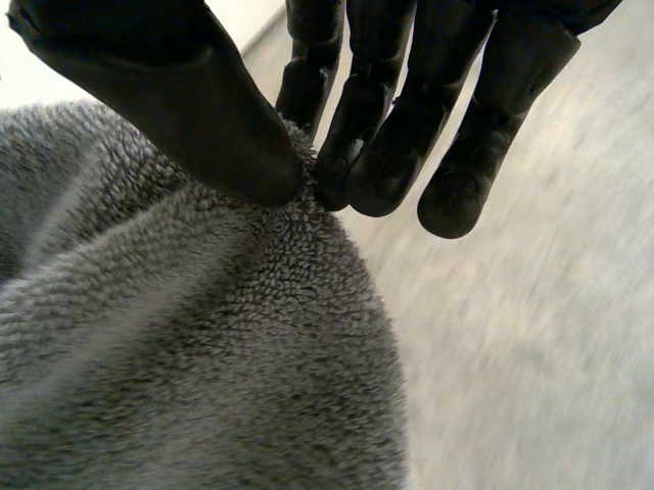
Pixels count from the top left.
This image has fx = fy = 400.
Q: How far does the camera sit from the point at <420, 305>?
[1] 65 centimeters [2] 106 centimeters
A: [1]
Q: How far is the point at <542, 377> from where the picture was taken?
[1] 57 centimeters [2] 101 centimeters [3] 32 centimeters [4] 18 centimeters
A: [1]
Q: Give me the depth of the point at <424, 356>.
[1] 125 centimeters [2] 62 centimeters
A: [2]
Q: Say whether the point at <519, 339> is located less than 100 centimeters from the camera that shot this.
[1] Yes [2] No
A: [1]
